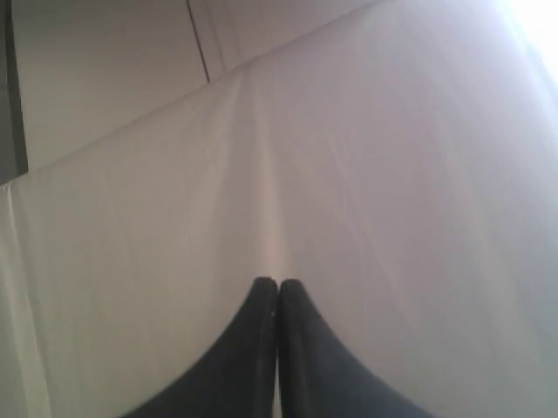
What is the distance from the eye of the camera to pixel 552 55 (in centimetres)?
60.2

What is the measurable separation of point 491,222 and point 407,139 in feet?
0.52

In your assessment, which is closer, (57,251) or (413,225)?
(413,225)

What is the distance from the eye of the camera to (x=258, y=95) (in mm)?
738

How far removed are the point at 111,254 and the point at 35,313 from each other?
0.549ft

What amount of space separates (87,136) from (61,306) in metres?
0.35

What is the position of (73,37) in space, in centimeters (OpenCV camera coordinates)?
(-47.2, -35.6, 100.4)

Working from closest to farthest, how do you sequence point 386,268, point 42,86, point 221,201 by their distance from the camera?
point 386,268
point 221,201
point 42,86

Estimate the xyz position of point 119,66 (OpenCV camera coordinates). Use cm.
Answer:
(-33.9, -26.7, 93.0)

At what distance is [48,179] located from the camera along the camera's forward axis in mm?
824

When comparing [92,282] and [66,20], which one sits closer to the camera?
[92,282]

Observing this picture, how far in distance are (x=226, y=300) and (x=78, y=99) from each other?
23.04 inches

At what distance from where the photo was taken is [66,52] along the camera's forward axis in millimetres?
996

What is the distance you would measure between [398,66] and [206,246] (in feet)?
1.36

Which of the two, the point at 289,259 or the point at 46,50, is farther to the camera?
the point at 46,50

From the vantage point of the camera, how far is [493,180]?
1.902 feet

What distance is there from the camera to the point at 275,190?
670 millimetres

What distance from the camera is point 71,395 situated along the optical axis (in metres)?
0.68

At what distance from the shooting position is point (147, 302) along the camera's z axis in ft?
2.27

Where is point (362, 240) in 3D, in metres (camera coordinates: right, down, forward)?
(0.120, 0.071, 0.608)

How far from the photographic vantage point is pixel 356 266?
0.60 m

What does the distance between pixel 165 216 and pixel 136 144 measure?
6.22 inches

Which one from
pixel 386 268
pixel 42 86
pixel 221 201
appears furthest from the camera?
pixel 42 86
